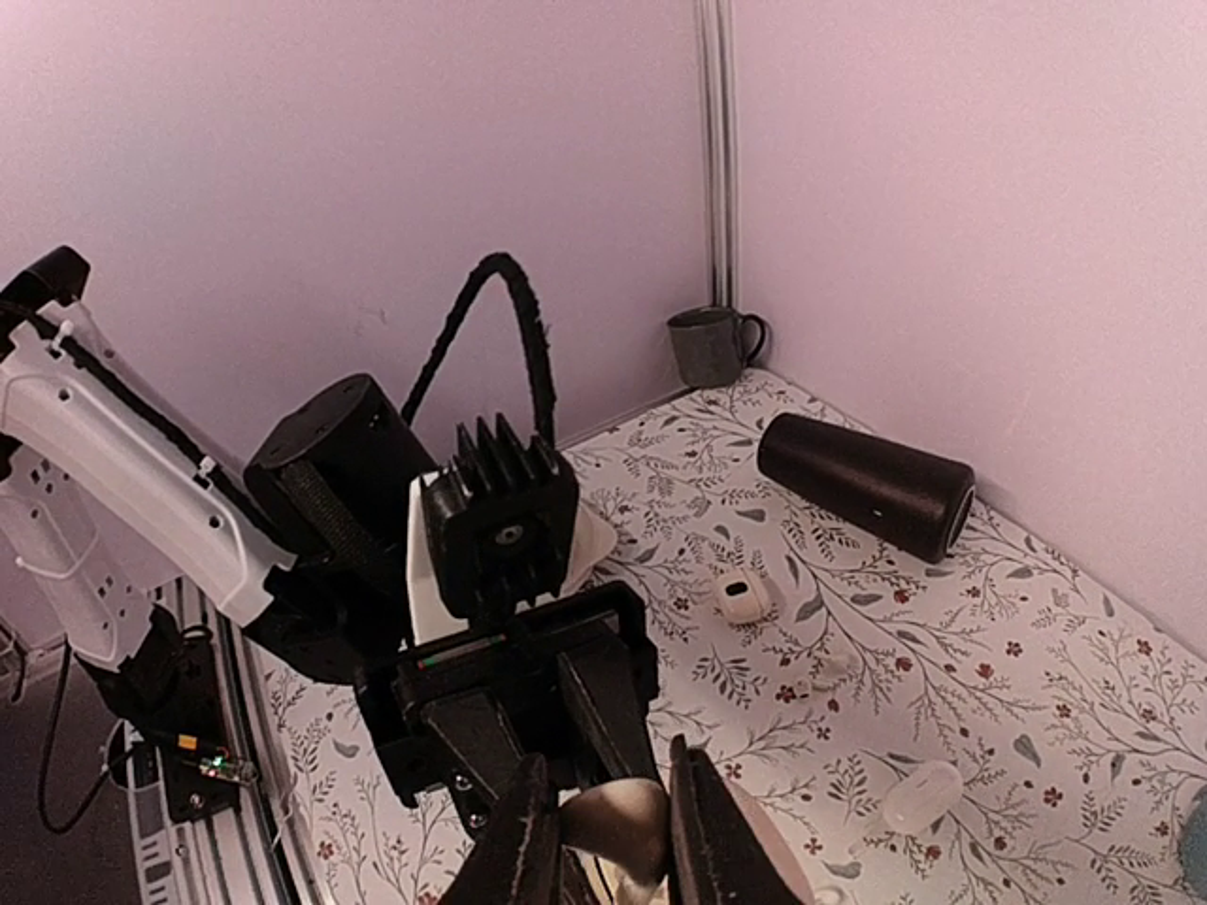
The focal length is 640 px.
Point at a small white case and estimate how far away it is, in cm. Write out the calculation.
Pixel: (745, 600)
Edges: (718, 606), (766, 588)
Apparent span = √((766 - 718)² + (606 - 588)²) = 51 px
Physical span ≈ 4.4 cm
Distance from the camera = focal length · physical span / apparent span = 640 · 4.4 / 51 = 55.2 cm
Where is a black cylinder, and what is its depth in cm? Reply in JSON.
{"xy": [866, 481], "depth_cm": 55.6}
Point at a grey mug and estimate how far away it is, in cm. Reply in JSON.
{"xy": [713, 345], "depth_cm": 80.0}
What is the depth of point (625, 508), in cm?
66.5
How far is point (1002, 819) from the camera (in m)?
0.35
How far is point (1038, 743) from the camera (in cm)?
39.0
